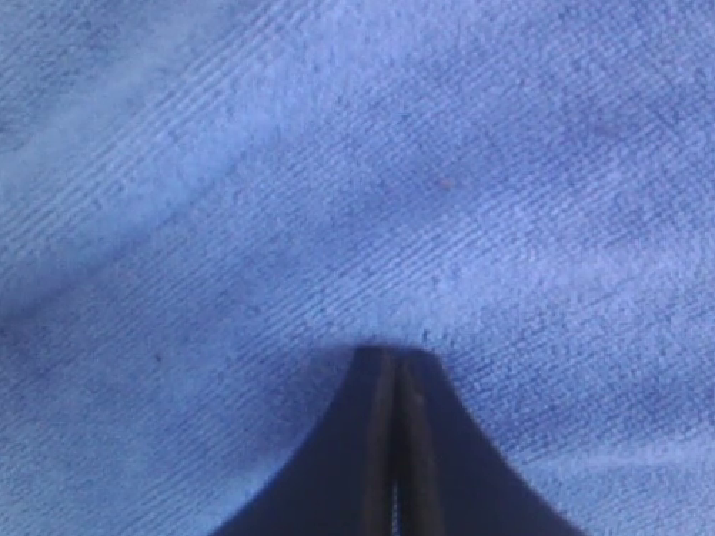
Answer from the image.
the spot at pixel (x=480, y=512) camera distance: 7.3 cm
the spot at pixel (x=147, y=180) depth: 11.7 cm
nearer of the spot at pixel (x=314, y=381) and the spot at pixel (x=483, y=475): The spot at pixel (x=483, y=475)
